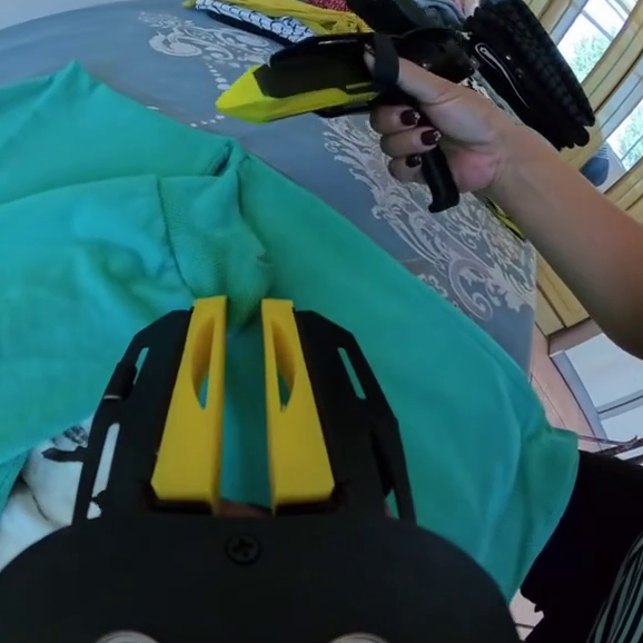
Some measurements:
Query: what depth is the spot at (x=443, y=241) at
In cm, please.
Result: In camera coordinates, the spot at (x=443, y=241) has a depth of 38.5 cm.
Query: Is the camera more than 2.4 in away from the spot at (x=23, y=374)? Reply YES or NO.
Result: YES
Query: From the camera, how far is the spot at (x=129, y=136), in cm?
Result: In this image, the depth of the spot at (x=129, y=136) is roughly 22.8 cm.
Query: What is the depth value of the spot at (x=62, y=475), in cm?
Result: Relative to the camera, the spot at (x=62, y=475) sits at a depth of 12.2 cm.
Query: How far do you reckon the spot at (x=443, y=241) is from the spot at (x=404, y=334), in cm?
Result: Taking depth into account, the spot at (x=443, y=241) and the spot at (x=404, y=334) are 18.2 cm apart.
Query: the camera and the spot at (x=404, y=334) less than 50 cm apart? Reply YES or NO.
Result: YES
